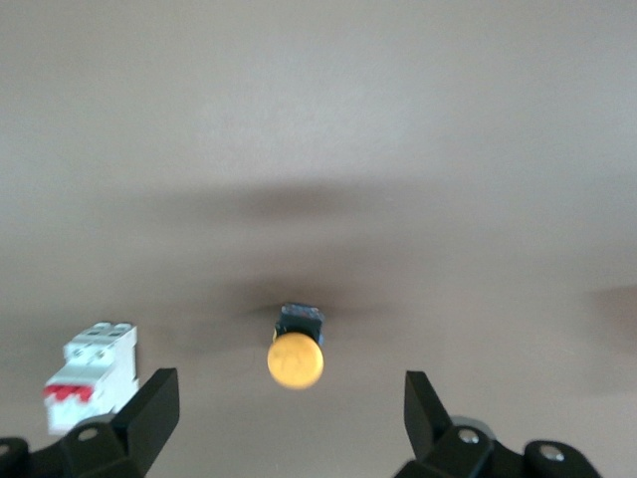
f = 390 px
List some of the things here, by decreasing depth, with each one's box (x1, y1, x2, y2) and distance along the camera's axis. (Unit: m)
white circuit breaker: [44, 323, 138, 435]; 0.275 m
yellow push button: [268, 333, 323, 389]; 0.266 m

